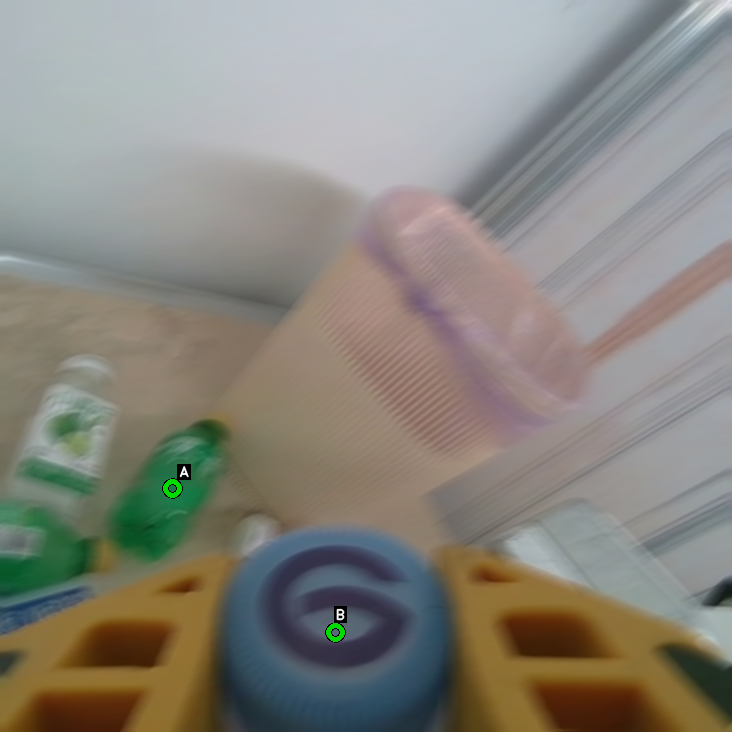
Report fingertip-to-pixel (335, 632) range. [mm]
16 millimeters
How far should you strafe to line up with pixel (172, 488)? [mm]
left: 128 millimeters
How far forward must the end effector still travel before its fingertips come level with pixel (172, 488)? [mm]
320 millimeters
